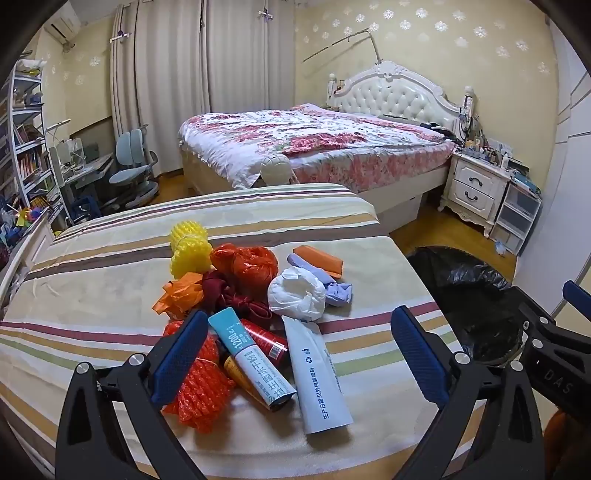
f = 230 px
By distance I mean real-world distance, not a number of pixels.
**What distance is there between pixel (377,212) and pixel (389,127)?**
784 millimetres

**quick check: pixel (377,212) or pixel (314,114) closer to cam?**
Pixel (377,212)

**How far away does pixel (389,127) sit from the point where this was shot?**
1397 millimetres

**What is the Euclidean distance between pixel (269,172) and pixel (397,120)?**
1707 millimetres

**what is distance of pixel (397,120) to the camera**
1661 millimetres

